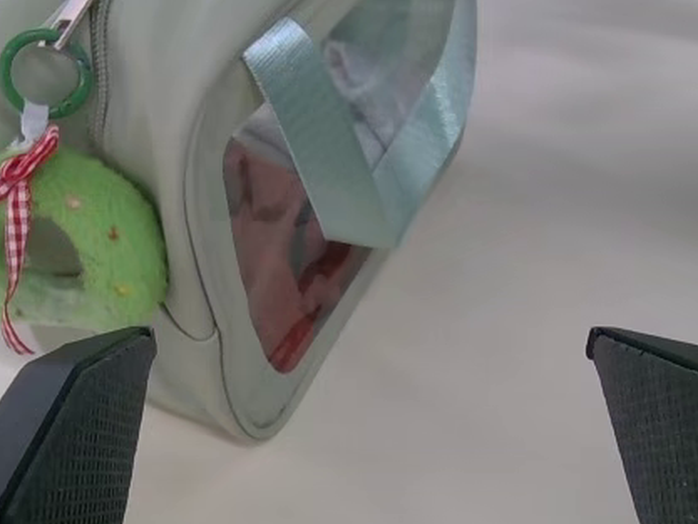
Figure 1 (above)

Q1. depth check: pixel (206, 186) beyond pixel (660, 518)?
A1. yep

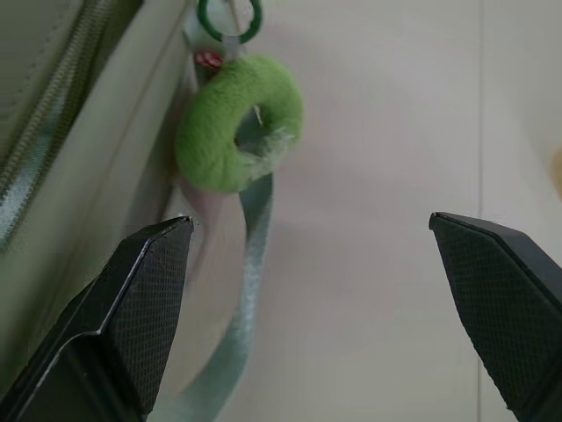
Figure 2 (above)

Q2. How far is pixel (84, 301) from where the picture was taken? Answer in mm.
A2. about 61 mm

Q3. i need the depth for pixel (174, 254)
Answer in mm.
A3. about 84 mm

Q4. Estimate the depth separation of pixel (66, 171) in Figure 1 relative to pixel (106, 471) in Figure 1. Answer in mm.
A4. about 90 mm

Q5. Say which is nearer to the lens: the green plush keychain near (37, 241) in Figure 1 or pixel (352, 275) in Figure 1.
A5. the green plush keychain near (37, 241) in Figure 1

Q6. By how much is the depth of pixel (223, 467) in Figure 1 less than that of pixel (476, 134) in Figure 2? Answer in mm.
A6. 106 mm

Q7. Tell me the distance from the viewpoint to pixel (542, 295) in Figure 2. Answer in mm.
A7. about 61 mm

